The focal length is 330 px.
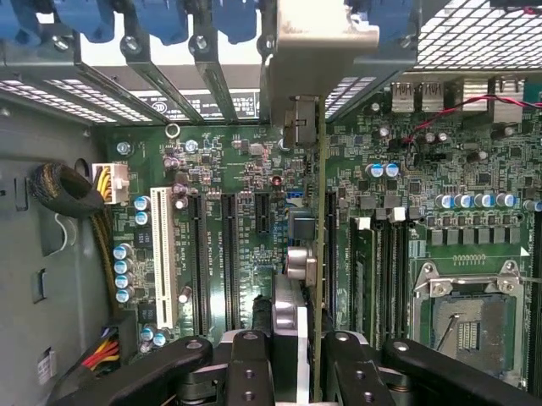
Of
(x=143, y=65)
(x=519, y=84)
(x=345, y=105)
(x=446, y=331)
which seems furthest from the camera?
(x=446, y=331)

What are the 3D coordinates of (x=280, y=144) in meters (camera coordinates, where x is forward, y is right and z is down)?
(0.207, 0.006, -0.039)

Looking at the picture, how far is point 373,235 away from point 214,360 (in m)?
0.115

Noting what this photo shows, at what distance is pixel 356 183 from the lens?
0.212 metres

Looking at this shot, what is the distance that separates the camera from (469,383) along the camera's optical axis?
0.082m

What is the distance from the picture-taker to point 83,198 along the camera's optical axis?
15.9cm

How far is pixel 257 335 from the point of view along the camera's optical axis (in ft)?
0.359

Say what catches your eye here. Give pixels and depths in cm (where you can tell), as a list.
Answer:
- CPU socket [466, 321]: 22.0 cm
- gpu [321, 211]
- green motherboard [246, 169]: 20.8 cm

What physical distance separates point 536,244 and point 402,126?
0.120 meters

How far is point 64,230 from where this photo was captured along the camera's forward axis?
0.158 metres

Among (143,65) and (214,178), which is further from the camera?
(214,178)

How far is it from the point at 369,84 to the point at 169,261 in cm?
14.7

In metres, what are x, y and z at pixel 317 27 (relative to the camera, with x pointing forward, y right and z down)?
(0.081, 0.012, -0.044)

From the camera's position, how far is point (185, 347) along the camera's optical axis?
0.323ft

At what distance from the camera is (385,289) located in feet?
0.705

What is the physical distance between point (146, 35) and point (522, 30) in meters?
0.136

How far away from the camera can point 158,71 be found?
109 millimetres

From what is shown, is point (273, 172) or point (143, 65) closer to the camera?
point (143, 65)
